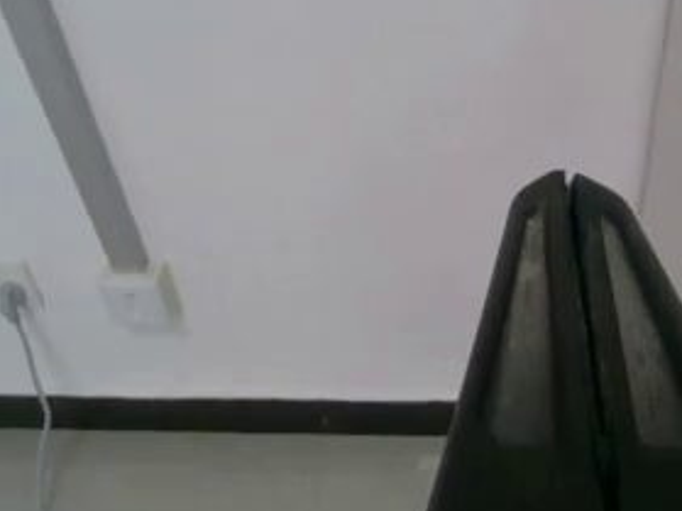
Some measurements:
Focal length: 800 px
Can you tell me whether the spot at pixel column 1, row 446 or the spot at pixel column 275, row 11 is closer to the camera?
spot at pixel column 275, row 11
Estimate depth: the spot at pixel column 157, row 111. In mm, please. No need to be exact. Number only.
872
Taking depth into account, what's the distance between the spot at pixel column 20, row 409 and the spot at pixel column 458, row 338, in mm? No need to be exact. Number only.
641
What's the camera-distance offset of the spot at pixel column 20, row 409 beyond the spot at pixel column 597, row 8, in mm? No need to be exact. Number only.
532
